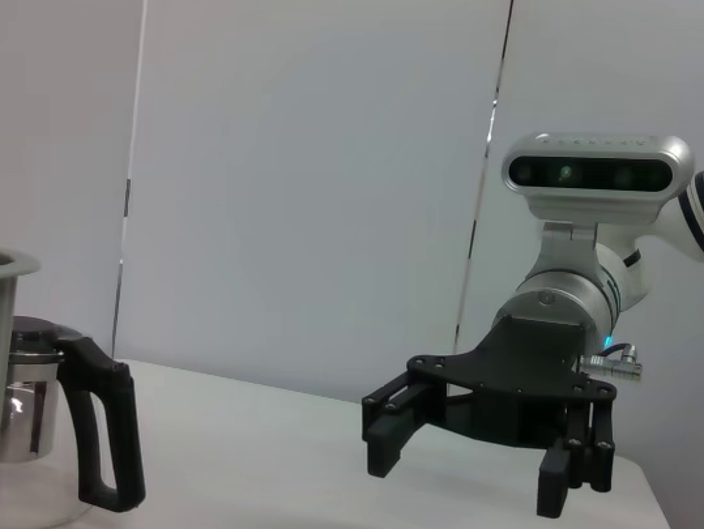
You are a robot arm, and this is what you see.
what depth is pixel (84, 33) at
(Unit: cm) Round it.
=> 76
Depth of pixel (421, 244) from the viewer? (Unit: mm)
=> 854
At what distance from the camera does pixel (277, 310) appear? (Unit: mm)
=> 885
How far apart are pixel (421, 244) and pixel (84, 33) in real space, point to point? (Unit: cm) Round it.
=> 39
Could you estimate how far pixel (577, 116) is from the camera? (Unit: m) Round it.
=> 0.81
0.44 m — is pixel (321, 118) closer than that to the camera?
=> nope
